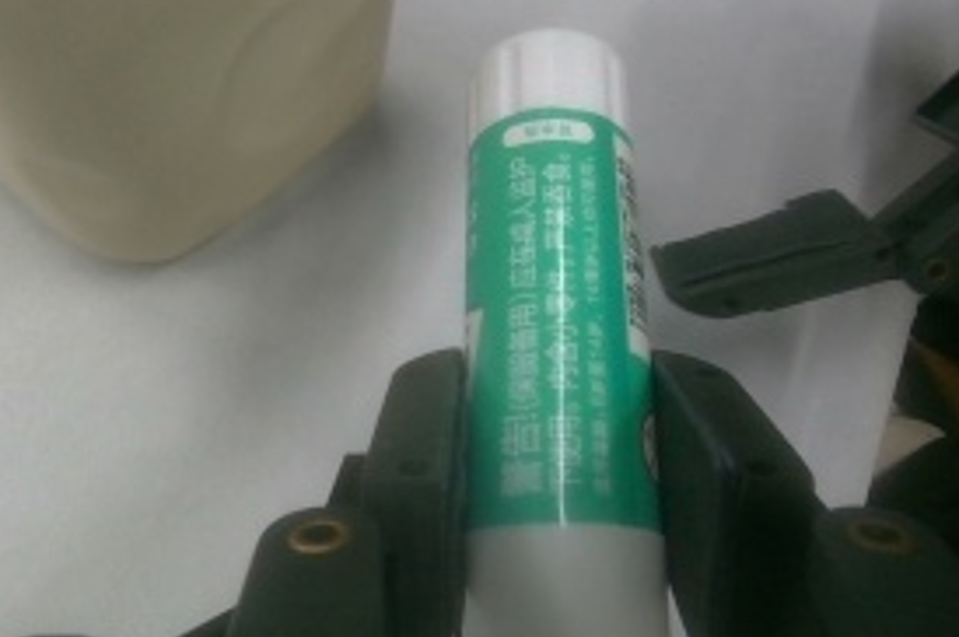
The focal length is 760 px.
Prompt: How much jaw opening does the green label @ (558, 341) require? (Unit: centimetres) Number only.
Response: 2.0

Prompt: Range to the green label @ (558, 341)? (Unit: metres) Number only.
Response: 0.082

